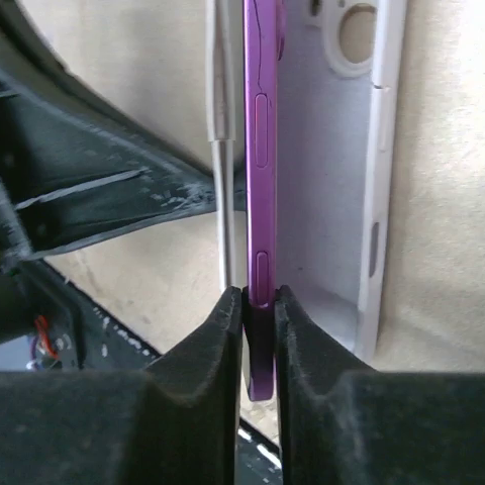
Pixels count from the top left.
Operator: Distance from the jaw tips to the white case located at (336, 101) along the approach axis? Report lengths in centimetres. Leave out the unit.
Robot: 4.8
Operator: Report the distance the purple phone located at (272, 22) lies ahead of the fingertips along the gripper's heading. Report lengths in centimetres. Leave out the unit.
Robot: 2.9
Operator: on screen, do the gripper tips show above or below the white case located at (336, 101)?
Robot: below
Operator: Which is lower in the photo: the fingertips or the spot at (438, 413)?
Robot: the spot at (438, 413)
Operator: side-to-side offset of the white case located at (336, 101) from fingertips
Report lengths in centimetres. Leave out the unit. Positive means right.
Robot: 2.6
